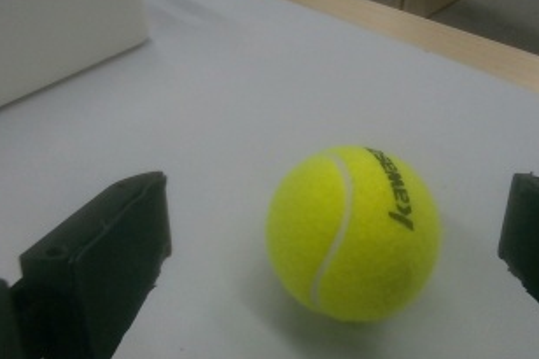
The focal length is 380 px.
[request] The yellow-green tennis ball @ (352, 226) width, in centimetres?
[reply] 6.1 cm.
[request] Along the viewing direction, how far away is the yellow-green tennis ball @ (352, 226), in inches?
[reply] 4.8 in.
